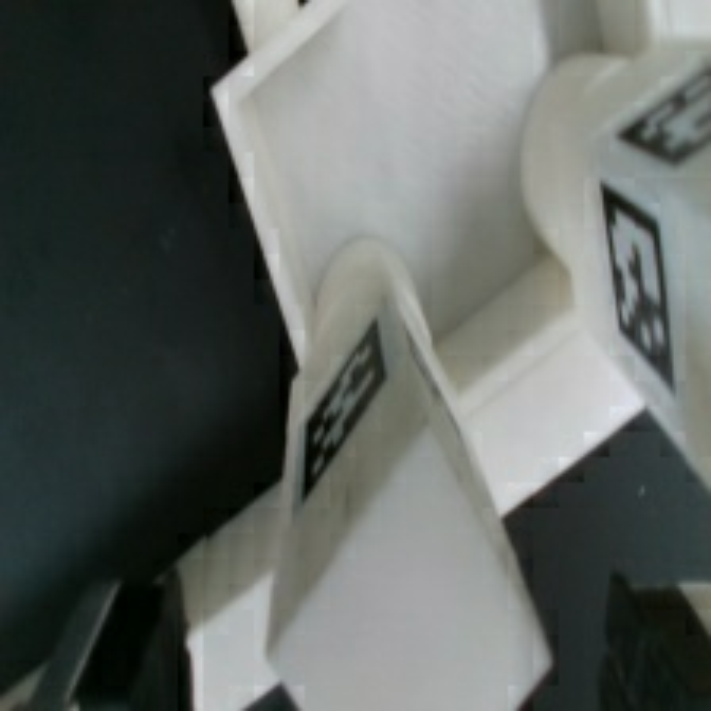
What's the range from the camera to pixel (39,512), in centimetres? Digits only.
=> 16.6
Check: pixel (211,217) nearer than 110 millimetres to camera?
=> No
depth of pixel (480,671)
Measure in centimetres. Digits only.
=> 7.7
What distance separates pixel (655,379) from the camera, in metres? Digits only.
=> 0.100
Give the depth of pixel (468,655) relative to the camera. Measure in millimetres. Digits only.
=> 77
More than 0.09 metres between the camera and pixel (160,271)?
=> Yes
